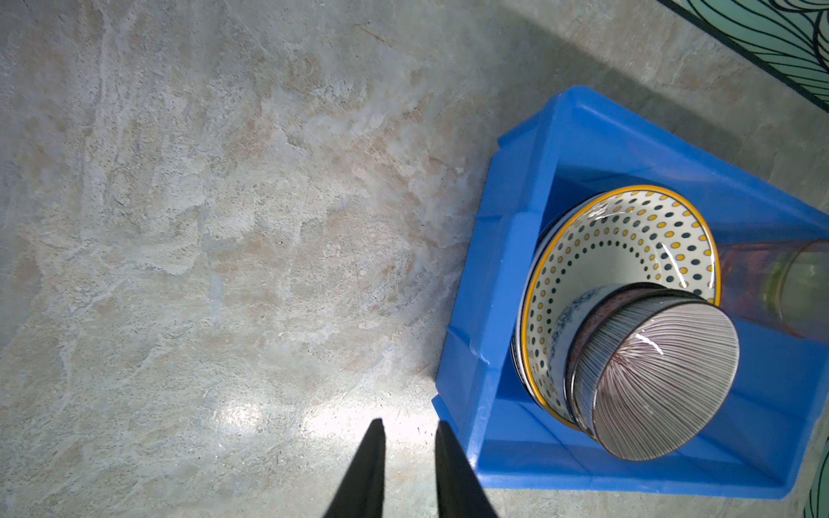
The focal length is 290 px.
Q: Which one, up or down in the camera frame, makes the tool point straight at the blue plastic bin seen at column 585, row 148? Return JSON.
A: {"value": "up"}
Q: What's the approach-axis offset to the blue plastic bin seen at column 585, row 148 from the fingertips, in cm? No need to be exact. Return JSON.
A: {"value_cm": 17}
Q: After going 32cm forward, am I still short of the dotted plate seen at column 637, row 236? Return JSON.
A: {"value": false}
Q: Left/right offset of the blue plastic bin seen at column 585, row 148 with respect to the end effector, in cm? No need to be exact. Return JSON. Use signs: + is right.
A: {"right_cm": 13}
